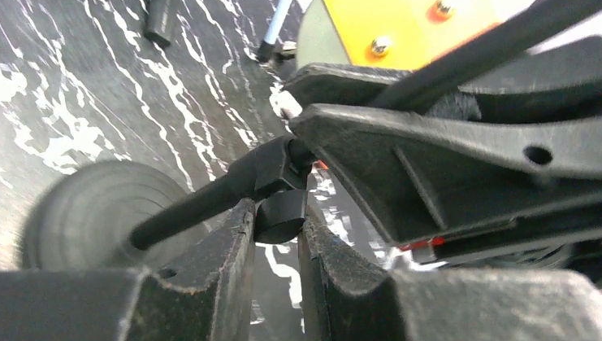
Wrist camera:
### From the camera, how far is pixel (213, 13)?
15.9 in

### How far away does pixel (487, 85) sit from the point where this was shot?
5.2 in

### Tell me the distance between pixel (508, 165) and pixel (487, 85).
1.3 in

